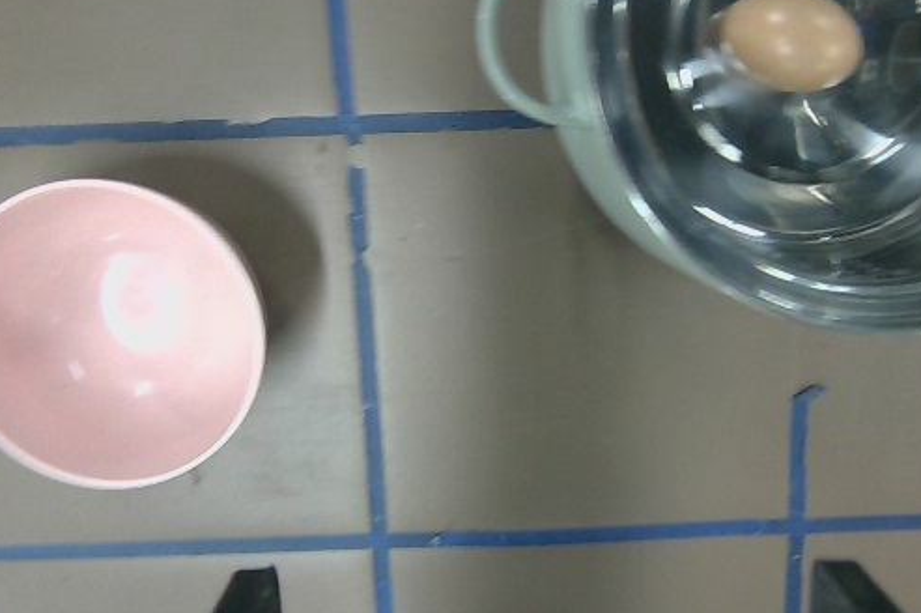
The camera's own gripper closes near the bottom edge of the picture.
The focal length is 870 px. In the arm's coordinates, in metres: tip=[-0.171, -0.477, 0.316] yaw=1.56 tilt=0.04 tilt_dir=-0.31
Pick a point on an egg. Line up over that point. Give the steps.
Egg: at (796, 42)
Where the gripper would land: (505, 299)
Offset right in the picture ~ 0.121 m
Offset up in the picture ~ 0.122 m
Picture right, in the arm's axes = (cos(yaw), sin(yaw)) = (cos(1.56), sin(1.56)) = (0.011, 1.000)
Picture up, in the arm's axes = (-sin(yaw), cos(yaw)) = (-1.000, 0.011)
Move = offset right * picture right + offset up * picture up = 0.121 * (0.011, 1.000) + 0.122 * (-1.000, 0.011) = (-0.121, 0.122) m
Goal = tip + move = (-0.171, -0.477) + (-0.121, 0.122) = (-0.292, -0.355) m
Distance to move = sqrt((-0.121)**2 + 0.122**2) = 0.172 m
Lined up already (within 0.02 m)? 0.172 >= 0.02, so no
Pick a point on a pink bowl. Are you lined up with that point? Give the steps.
Pink bowl: at (99, 313)
Where the gripper would land: (505, 299)
Offset right in the picture ~ -0.215 m
Offset up in the picture ~ -0.001 m
Picture right, in the arm's axes = (cos(yaw), sin(yaw)) = (cos(1.56), sin(1.56)) = (0.011, 1.000)
Picture up, in the arm's axes = (-sin(yaw), cos(yaw)) = (-1.000, 0.011)
Move = offset right * picture right + offset up * picture up = -0.215 * (0.011, 1.000) + (-0.001) * (-1.000, 0.011) = (-0.001, -0.215) m
Goal = tip + move = (-0.171, -0.477) + (-0.001, -0.215) = (-0.172, -0.692) m
Distance to move = sqrt((-0.001)**2 + (-0.215)**2) = 0.215 m
Lined up (within 0.02 m)? 0.215 >= 0.02, so no
